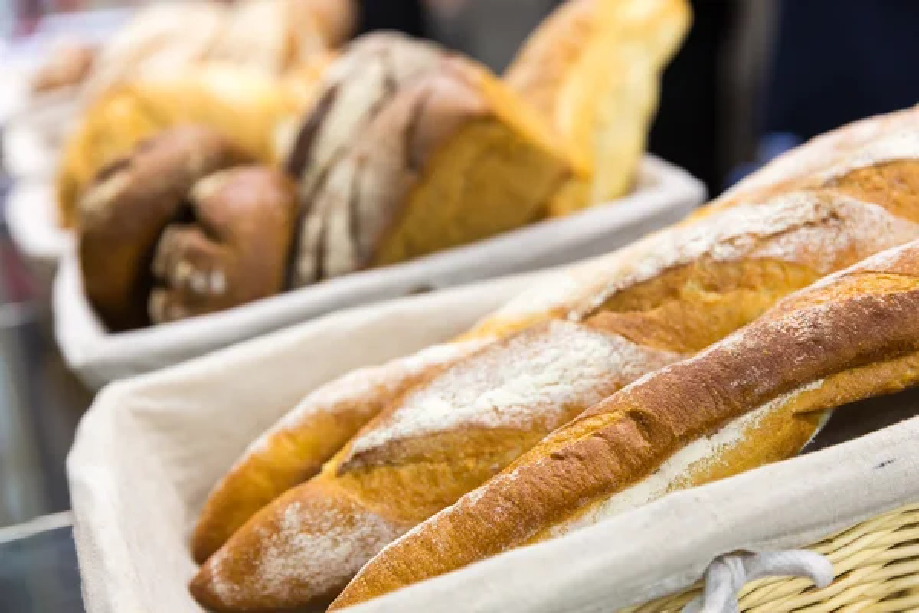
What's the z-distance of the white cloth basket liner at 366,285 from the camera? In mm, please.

863 millimeters

